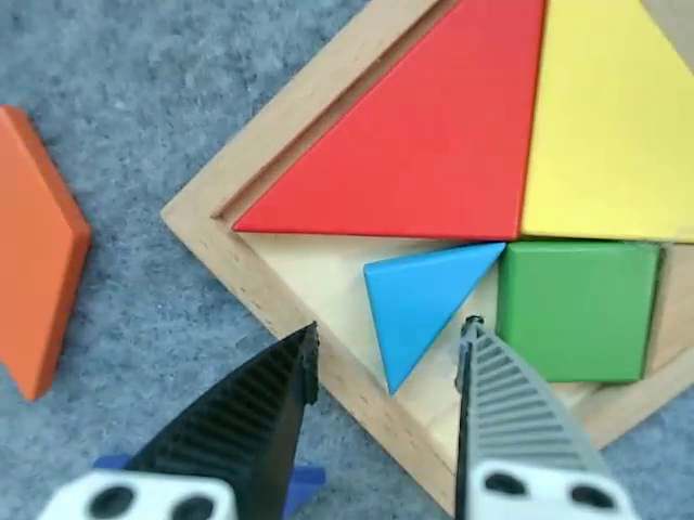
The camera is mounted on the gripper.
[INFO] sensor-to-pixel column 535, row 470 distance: 7.5 cm
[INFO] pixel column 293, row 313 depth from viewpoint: 12.3 cm
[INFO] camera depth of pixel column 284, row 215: 11.5 cm
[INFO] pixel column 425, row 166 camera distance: 11.0 cm
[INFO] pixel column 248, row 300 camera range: 12.2 cm
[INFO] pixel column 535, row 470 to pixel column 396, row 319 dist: 5.0 cm
